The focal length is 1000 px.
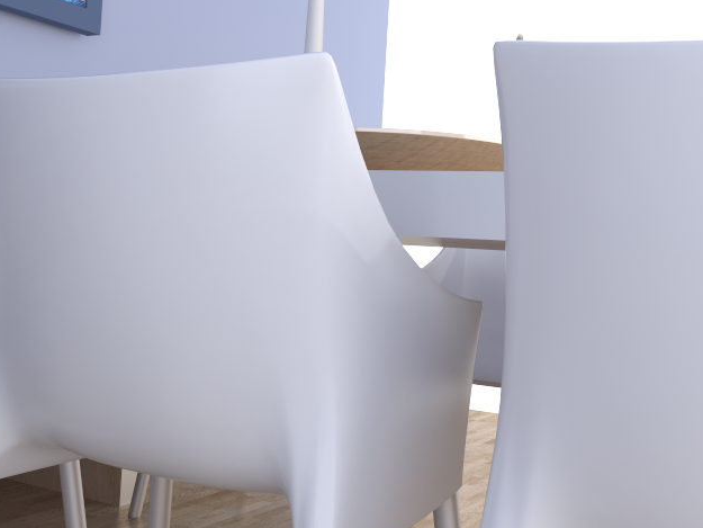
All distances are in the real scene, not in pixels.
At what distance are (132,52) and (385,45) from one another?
68.1 inches

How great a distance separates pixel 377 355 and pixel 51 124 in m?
0.35

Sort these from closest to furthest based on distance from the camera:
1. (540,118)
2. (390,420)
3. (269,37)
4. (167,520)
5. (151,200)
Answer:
(540,118)
(151,200)
(390,420)
(167,520)
(269,37)

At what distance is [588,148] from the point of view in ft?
2.22

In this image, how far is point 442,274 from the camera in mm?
2204

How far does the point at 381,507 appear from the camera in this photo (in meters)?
0.91

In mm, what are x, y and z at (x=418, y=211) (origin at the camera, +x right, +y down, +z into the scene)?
(68, -54, 1021)

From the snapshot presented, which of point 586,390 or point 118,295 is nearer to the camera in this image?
point 586,390

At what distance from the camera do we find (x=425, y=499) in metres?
1.01

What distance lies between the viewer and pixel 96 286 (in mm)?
874

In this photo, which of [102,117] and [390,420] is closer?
[102,117]

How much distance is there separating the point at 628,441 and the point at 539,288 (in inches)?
4.7

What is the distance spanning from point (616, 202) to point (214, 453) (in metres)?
0.42

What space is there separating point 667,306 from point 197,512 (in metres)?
1.86

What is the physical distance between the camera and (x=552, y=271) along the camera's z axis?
715mm

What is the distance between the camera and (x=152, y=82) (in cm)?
82

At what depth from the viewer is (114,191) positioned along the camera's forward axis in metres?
0.85

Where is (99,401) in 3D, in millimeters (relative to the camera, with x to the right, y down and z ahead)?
(-233, 127, 912)

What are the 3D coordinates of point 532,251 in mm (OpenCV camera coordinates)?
(129, -9, 729)

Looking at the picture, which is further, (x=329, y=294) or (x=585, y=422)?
(x=329, y=294)

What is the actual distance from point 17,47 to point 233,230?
1.97 metres

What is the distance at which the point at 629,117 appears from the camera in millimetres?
651

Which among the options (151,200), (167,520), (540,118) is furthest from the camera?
(167,520)
